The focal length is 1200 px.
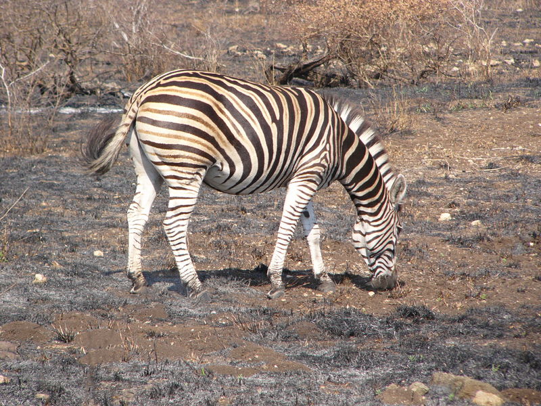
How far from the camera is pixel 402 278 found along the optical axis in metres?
13.5

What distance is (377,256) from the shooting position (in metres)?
12.8

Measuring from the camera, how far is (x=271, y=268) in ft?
40.7

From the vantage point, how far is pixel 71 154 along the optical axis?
81.6 feet

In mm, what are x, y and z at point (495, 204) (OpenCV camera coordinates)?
(3466, 16, 18562)

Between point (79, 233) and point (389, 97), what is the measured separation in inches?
568

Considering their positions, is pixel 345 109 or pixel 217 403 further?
pixel 345 109

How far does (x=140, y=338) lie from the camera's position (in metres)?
9.45

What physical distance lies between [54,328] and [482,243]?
729cm

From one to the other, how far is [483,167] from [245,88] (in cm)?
1122

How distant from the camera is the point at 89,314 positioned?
34.8 ft

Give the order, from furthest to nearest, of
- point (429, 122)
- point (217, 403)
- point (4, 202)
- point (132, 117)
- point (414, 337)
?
point (429, 122) → point (4, 202) → point (132, 117) → point (414, 337) → point (217, 403)

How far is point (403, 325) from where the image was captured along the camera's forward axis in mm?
10250

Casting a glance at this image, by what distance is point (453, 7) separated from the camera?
32.0 m

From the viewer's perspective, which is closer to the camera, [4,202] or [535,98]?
[4,202]

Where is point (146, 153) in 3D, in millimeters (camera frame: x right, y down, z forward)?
(-1143, -452, 11094)

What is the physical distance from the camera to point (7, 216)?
1719 centimetres

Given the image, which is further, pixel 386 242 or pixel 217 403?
pixel 386 242

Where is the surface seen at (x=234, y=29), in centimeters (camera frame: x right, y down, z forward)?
(-143, -699, 4853)

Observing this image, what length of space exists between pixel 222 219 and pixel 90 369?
9.73m

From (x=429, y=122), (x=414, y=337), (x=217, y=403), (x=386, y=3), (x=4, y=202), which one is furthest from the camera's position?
(x=386, y=3)

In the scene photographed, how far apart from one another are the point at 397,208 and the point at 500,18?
37.2 m

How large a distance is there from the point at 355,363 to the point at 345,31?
24.8m
